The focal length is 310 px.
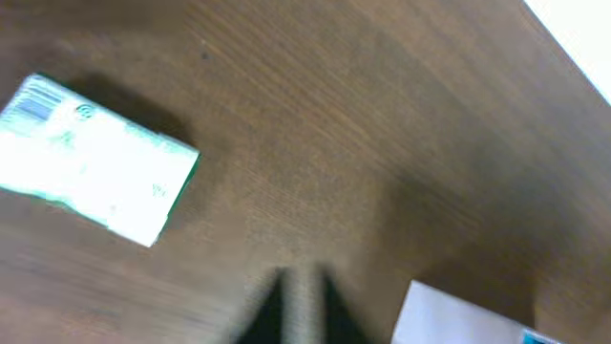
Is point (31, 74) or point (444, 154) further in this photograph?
point (444, 154)

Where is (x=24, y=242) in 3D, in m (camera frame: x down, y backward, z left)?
(0.038, -0.166, 0.153)

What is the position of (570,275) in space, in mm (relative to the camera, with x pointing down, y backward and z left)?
(121, -360, -311)

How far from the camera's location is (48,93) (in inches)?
5.86

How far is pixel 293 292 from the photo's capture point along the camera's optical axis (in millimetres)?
226

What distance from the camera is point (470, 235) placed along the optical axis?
29.8cm

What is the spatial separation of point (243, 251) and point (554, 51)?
407 millimetres

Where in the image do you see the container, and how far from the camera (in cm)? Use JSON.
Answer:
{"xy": [449, 315], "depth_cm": 22.3}

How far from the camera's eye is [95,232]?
179 mm

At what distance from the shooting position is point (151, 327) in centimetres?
19.0

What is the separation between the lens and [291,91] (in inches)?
9.00

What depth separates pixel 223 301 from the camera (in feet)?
0.68

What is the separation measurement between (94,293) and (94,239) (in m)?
0.03

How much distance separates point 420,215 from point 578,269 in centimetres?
25.4

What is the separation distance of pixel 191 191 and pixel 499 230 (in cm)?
29.8

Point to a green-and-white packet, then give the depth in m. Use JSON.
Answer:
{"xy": [95, 186], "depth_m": 0.155}

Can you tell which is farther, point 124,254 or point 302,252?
point 302,252

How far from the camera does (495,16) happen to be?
0.32 metres

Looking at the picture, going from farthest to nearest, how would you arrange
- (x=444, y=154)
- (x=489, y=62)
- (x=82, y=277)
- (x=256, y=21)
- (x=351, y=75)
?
(x=489, y=62)
(x=444, y=154)
(x=351, y=75)
(x=256, y=21)
(x=82, y=277)
